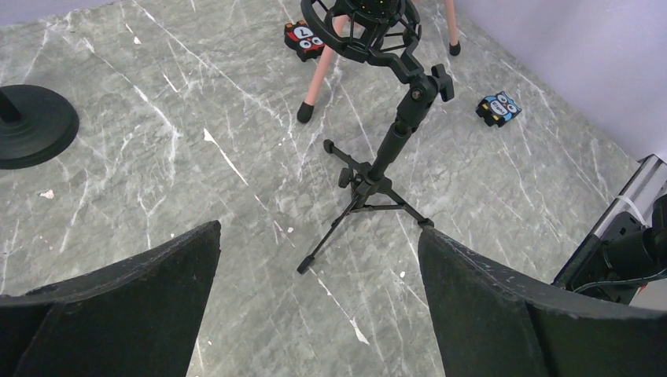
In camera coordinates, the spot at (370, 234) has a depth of 419 millimetres.
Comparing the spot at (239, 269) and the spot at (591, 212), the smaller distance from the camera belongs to the spot at (239, 269).
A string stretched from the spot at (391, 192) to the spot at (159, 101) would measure 323 millimetres.
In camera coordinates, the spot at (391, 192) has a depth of 405 millimetres.
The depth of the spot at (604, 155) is 592 millimetres.
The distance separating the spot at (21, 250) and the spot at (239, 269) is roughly 208 millimetres.
